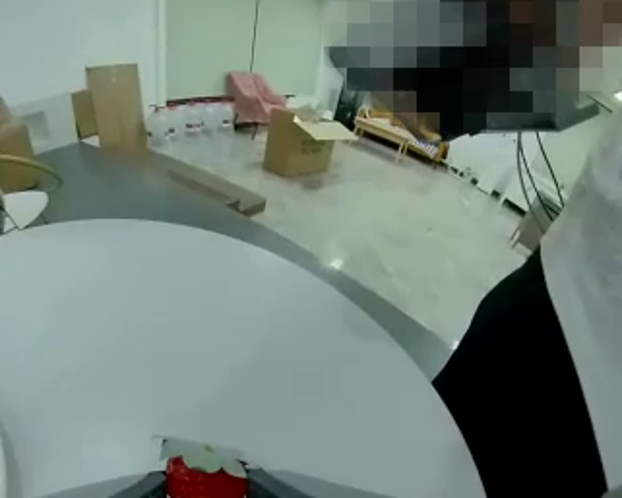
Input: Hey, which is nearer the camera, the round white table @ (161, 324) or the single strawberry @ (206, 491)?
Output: Should be the single strawberry.
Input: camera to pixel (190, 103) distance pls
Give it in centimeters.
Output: I'd estimate 341 cm.
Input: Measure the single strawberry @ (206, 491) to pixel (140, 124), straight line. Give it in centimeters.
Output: I'd say 360 cm.
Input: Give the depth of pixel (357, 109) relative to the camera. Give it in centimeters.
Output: 548 cm, roughly.
